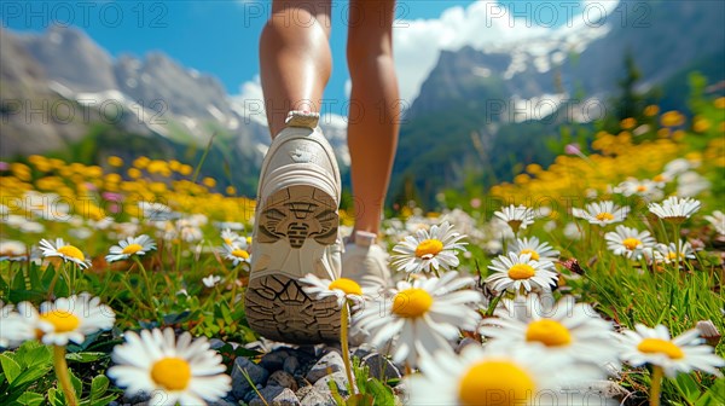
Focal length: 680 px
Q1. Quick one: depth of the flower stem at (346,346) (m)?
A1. 0.344 meters.

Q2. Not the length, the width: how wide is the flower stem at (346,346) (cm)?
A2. 0.3 centimeters.

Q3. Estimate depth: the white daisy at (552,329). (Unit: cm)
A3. 27.1 centimeters.

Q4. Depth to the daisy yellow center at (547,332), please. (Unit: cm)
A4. 26.9 centimeters.

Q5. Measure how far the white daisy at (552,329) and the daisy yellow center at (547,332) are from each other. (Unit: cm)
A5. 0.3 centimeters.

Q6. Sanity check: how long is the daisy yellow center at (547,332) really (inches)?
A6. 0.7 inches.

